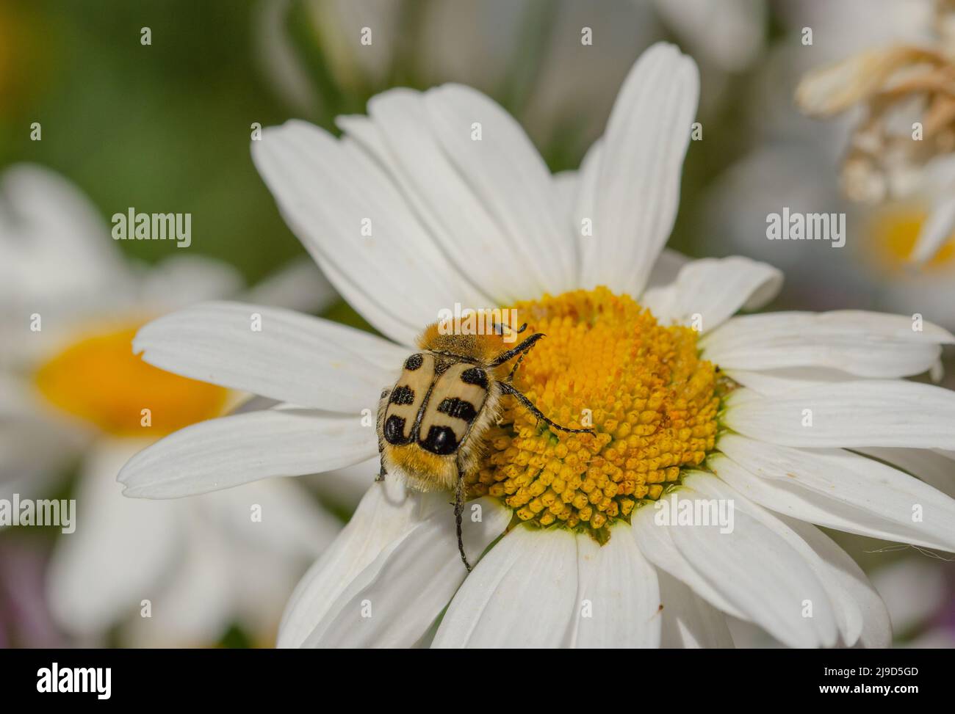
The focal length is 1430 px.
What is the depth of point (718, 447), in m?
0.095
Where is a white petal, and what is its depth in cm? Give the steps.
Location: (272, 354)
Edges: (137, 333), (394, 375)
Size in the image = √((394 - 137)² + (375 - 333)²) = 260 px
Physical size ≈ 1.7 cm
Distance from the camera = focal length × physical size / size in the image = 1430 × 1.7 / 260 = 9.3 cm
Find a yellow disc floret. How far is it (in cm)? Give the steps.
Location: (607, 400)
Edges: (524, 520), (662, 326)
Size in the image = √((662 - 524)² + (520 - 326)²) = 238 px
Physical size ≈ 1.6 cm
Distance from the camera = focal length × physical size / size in the image = 1430 × 1.6 / 238 = 9.6 cm
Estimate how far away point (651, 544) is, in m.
0.088
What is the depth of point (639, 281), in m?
0.102
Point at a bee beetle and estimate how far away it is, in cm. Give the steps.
Location: (449, 410)
Edges: (409, 485), (495, 324)
Size in the image = √((495 - 409)² + (485 - 324)²) = 183 px
Physical size ≈ 1.1 cm
Distance from the camera = focal length × physical size / size in the image = 1430 × 1.1 / 183 = 8.6 cm
